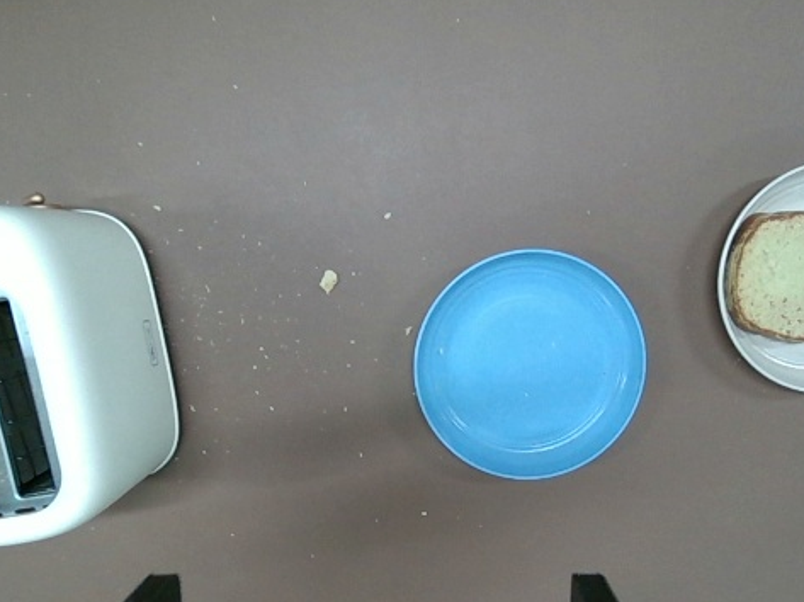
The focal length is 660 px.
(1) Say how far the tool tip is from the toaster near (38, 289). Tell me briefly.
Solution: Estimated at 13.8in.
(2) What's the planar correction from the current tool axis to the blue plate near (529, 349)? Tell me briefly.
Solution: 4.1in right and 0.6in up, roughly.
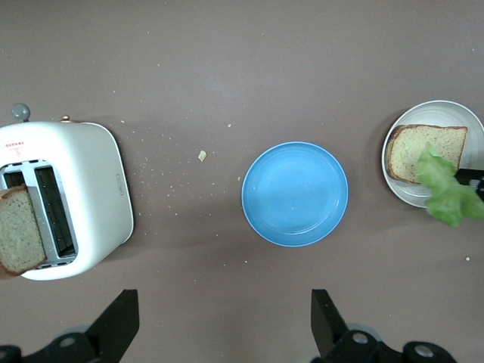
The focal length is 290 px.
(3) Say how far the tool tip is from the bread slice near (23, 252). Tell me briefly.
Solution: Estimated at 13.6in.
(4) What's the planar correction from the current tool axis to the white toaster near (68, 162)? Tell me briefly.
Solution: 8.9in left and 2.8in up, roughly.
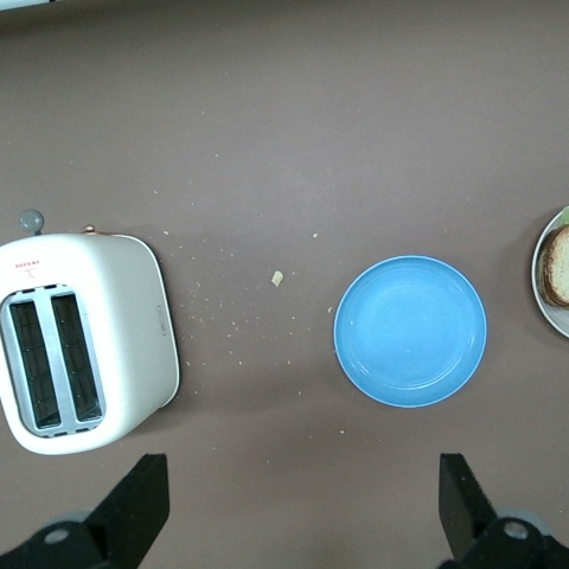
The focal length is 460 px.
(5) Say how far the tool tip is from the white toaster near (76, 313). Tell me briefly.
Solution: Estimated at 15.8in.
